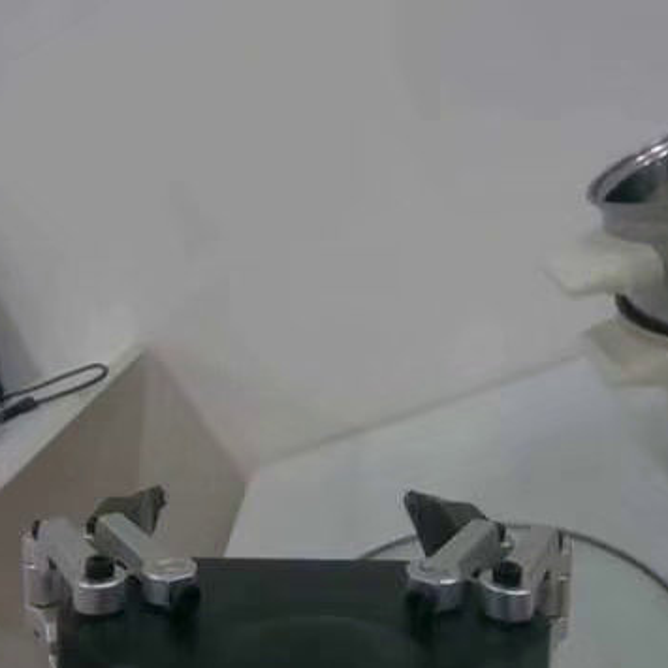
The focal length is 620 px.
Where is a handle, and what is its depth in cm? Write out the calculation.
Pixel: (608, 266)
Opposite edges: (544, 267), (658, 258)
Apparent span = √((658 - 544)² + (267 - 258)²) = 114 px
Physical span ≈ 6.0 cm
Distance = focal length · physical span / apparent span = 620 · 6.0 / 114 = 32.6 cm
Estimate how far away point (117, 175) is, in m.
0.69
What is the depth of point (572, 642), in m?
0.36
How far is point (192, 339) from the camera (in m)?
0.73
